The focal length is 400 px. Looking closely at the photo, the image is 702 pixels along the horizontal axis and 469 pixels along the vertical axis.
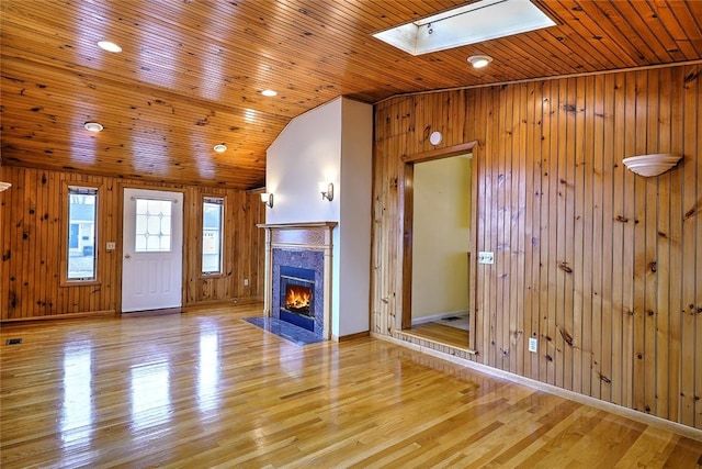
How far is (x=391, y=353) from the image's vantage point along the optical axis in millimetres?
4309

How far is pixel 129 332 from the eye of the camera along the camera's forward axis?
16.6 feet

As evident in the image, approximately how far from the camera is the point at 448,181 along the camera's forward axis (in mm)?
5723

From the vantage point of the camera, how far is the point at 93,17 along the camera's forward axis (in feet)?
9.21

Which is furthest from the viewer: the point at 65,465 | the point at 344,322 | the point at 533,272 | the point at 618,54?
the point at 344,322

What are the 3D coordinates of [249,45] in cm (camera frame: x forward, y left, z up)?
(323, 83, 154)

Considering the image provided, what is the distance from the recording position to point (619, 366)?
294 cm

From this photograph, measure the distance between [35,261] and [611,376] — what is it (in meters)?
7.08

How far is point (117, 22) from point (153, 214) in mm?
4251

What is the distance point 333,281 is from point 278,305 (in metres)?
1.48

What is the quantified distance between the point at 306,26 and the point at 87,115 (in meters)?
3.28

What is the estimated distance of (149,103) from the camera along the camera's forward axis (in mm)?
4574

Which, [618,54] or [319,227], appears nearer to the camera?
[618,54]

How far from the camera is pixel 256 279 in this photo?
7809 mm

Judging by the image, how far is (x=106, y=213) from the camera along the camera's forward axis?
620 centimetres

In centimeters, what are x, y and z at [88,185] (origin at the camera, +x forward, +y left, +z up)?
(606, 403, 76)

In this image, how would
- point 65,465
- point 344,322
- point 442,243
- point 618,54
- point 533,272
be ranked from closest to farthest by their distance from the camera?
point 65,465 → point 618,54 → point 533,272 → point 344,322 → point 442,243

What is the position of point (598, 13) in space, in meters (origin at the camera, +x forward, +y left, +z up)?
(2.21, -1.38, 1.23)

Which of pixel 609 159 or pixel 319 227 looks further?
pixel 319 227

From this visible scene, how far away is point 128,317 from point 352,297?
3.58 m

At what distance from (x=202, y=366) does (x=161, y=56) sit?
2838mm

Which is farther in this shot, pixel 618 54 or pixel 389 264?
pixel 389 264

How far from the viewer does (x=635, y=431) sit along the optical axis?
267 cm
